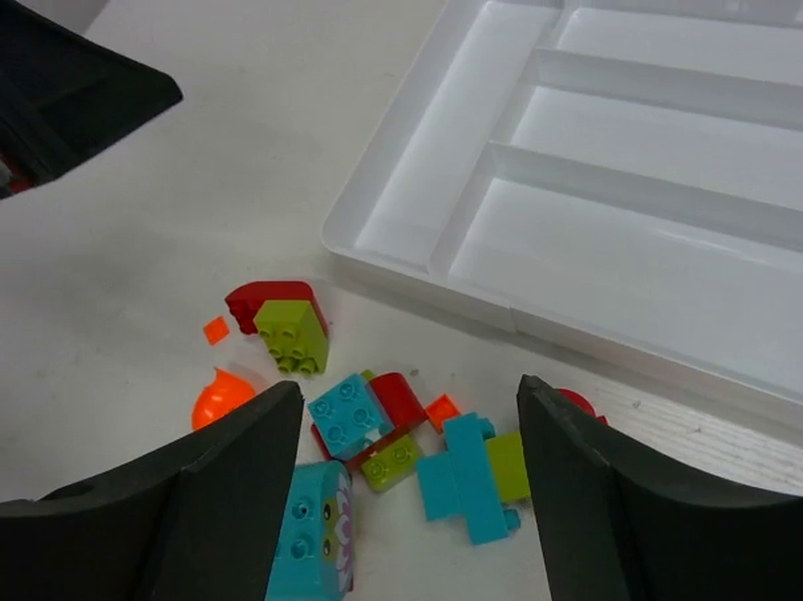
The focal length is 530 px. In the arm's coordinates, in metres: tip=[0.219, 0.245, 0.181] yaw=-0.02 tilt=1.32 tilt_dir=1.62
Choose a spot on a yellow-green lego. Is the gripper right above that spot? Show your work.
Yellow-green lego: pixel (290, 331)
Going straight down, the gripper lands at: (486, 465)
Error right in the image: about -0.110 m
Error up in the image: about 0.082 m
Image right, in the arm's axes = (cos(yaw), sin(yaw)) = (cos(-0.02), sin(-0.02)) = (1.000, -0.020)
Image up, in the arm's axes = (-sin(yaw), cos(yaw)) = (0.020, 1.000)
Move = error right * image right + error up * image up = -0.110 * (1.000, -0.020) + 0.082 * (0.020, 1.000) = (-0.108, 0.084) m
Target = tip + move = (0.219, 0.245) + (-0.108, 0.084) = (0.111, 0.329) m
Length of the move = sqrt((-0.108)^2 + 0.084^2) = 0.137 m
Lined up (within 0.02 m)? 0.137 >= 0.02, so no
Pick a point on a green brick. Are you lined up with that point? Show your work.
Green brick: pixel (390, 465)
Going straight down, the gripper lands at: (486, 465)
Error right in the image: about -0.055 m
Error up in the image: about 0.006 m
Image right, in the arm's axes = (cos(yaw), sin(yaw)) = (cos(-0.02), sin(-0.02)) = (1.000, -0.020)
Image up, in the arm's axes = (-sin(yaw), cos(yaw)) = (0.020, 1.000)
Move = error right * image right + error up * image up = -0.055 * (1.000, -0.020) + 0.006 * (0.020, 1.000) = (-0.055, 0.007) m
Target = tip + move = (0.219, 0.245) + (-0.055, 0.007) = (0.164, 0.252) m
Length of the move = sqrt((-0.055)^2 + 0.007^2) = 0.055 m
Lined up (within 0.02 m)? 0.055 >= 0.02, so no
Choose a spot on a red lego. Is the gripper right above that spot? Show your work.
Red lego: pixel (246, 299)
Going straight down, the gripper lands at: (486, 465)
Error right in the image: about -0.146 m
Error up in the image: about 0.110 m
Image right, in the arm's axes = (cos(yaw), sin(yaw)) = (cos(-0.02), sin(-0.02)) = (1.000, -0.020)
Image up, in the arm's axes = (-sin(yaw), cos(yaw)) = (0.020, 1.000)
Move = error right * image right + error up * image up = -0.146 * (1.000, -0.020) + 0.110 * (0.020, 1.000) = (-0.144, 0.113) m
Target = tip + move = (0.219, 0.245) + (-0.144, 0.113) = (0.075, 0.358) m
Length of the move = sqrt((-0.144)^2 + 0.113^2) = 0.183 m
Lined up (within 0.02 m)? 0.183 >= 0.02, so no
